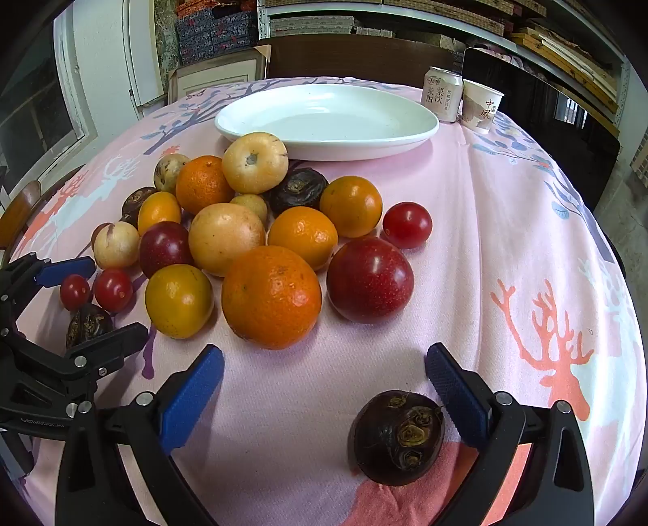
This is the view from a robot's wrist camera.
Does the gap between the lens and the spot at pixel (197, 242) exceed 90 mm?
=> Yep
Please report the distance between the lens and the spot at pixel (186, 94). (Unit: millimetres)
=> ~948 mm
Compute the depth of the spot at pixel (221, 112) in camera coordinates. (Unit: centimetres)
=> ~23.1 cm
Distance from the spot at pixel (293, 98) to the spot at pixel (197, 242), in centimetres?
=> ~31.2 cm
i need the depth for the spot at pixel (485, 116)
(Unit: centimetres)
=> ~27.8 cm
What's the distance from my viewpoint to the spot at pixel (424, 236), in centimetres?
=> ~14.0 cm
